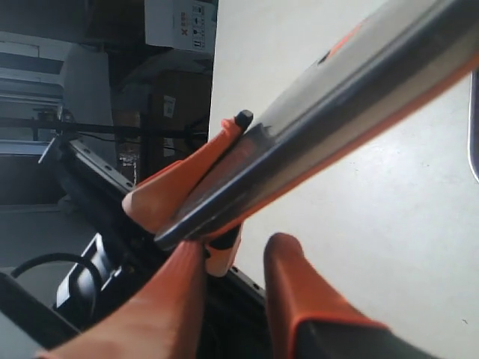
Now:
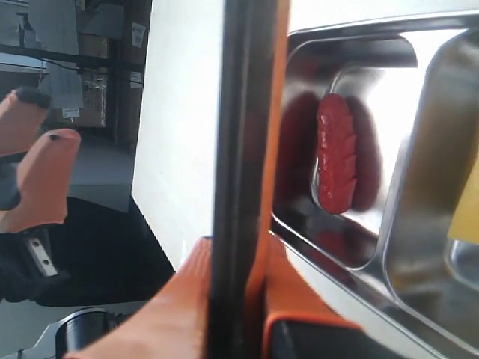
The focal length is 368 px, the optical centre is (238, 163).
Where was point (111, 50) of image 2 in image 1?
[143, 122]
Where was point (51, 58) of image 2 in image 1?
[91, 131]
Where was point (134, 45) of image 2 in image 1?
[166, 116]
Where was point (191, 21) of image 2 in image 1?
[278, 51]
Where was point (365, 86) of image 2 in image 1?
out of view
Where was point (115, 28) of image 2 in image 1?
[144, 103]
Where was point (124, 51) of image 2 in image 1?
[155, 122]
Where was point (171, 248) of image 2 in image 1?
hidden
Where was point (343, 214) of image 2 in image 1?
out of view
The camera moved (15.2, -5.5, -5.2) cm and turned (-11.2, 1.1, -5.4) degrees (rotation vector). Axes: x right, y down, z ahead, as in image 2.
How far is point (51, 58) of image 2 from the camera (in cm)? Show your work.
In image 1: (91, 131)
Lens distortion: small
With the camera's turn undone = (91, 131) rotated by (11.2, -1.1, 5.4) degrees = (84, 41)
Disparity in x = 84 - 51 = 33 px
Pixels from centre = 84 - 238 = -154 px
Depth = (focal length * move right - pixels from centre * move ahead) / disparity = (368 * 15.2 - (-154) * (-5.2)) / 33 = (5593.6 - 800.8) / 33 = 4792.8 / 33 = 145.2 cm
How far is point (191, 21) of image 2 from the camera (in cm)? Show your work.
In image 1: (278, 51)
Lens distortion: small
With the camera's turn undone = (278, 51) rotated by (11.2, -1.1, 5.4) degrees = (289, -29)
Disparity in x = 289 - 191 = 98 px
Pixels from centre = 289 - 238 = 51 px
Depth = (focal length * move right - pixels from centre * move ahead) / disparity = (368 * 15.2 - 51 * (-5.2)) / 98 = (5593.6 - (-265.2)) / 98 = 5858.8 / 98 = 59.8 cm
